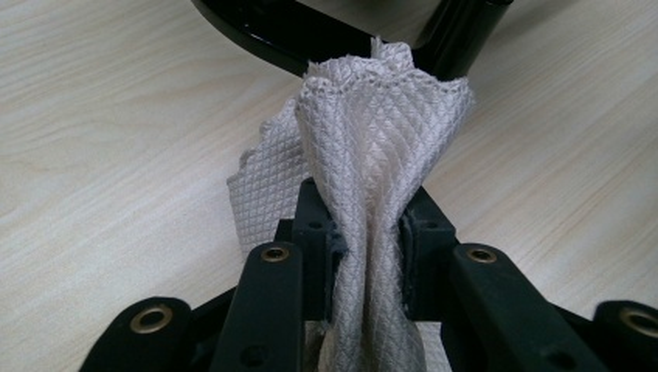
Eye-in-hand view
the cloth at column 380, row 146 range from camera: 0.09 m
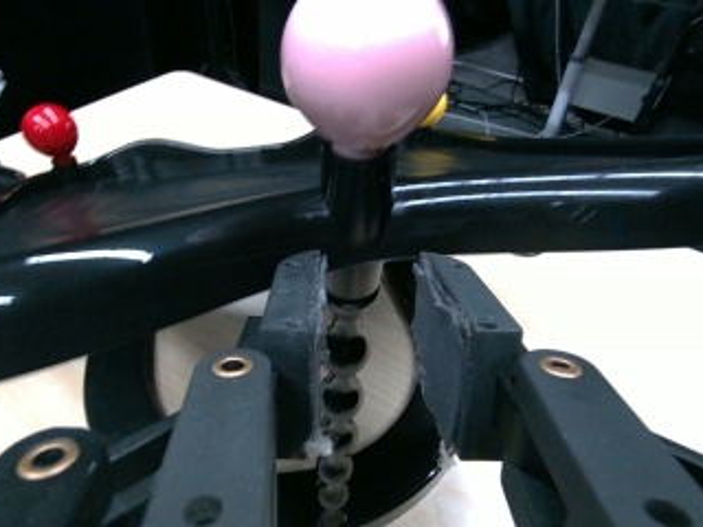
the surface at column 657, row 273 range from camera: 0.43 m
